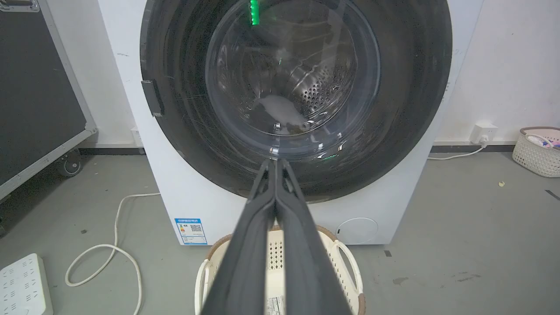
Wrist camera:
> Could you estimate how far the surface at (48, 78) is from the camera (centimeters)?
77.1 centimeters
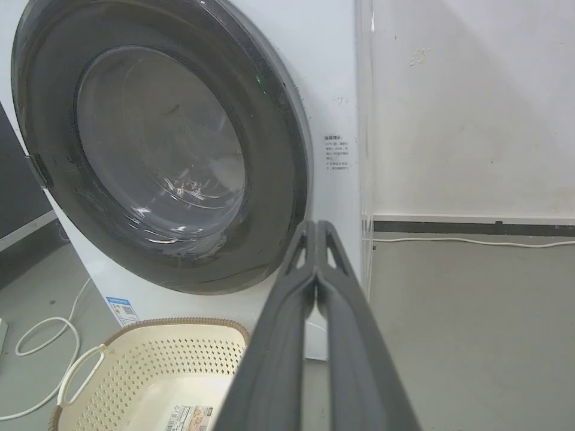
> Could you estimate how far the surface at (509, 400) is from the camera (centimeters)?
49.3 centimeters
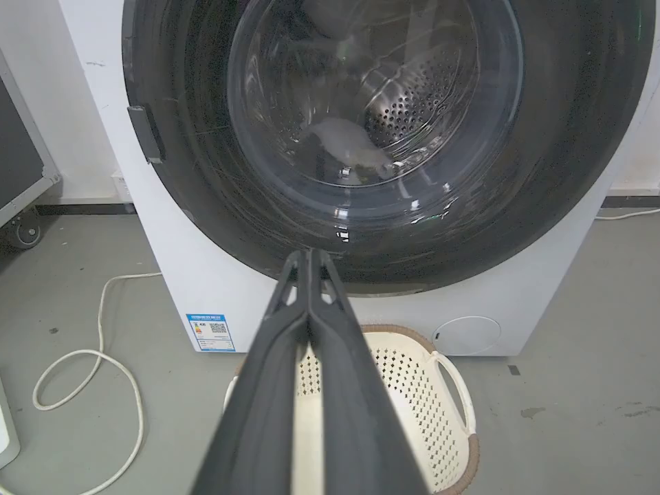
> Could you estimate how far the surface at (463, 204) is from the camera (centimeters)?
39.6 centimeters
